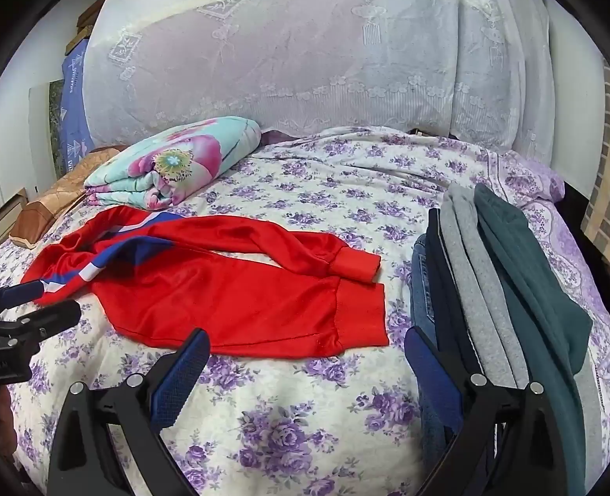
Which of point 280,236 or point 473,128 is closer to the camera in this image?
point 280,236

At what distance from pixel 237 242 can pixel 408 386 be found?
0.289 meters

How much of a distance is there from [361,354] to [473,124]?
2.305 feet

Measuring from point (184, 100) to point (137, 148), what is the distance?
0.913ft

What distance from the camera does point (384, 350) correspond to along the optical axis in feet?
0.697

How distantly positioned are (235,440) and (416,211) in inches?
18.91

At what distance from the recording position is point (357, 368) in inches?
7.83

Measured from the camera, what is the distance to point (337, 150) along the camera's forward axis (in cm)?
62.1

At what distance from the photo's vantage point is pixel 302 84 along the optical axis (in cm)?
61.0

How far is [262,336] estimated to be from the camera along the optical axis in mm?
215

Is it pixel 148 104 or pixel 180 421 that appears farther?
pixel 148 104

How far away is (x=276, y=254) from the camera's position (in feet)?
1.034

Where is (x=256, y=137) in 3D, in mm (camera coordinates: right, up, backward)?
(-153, 349, -695)

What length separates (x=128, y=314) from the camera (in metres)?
0.225

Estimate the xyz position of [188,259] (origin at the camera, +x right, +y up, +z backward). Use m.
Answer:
(-0.161, -0.014, -0.305)

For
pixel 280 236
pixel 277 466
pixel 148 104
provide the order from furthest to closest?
pixel 148 104, pixel 280 236, pixel 277 466

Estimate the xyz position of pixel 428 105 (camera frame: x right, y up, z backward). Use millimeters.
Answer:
(338, 399, -519)

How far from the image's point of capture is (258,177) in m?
0.602

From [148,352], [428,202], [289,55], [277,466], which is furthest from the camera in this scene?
[289,55]

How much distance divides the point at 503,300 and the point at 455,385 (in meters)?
0.193

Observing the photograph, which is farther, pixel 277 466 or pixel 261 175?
pixel 261 175

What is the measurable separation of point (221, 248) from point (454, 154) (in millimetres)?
623

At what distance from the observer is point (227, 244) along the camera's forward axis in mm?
341
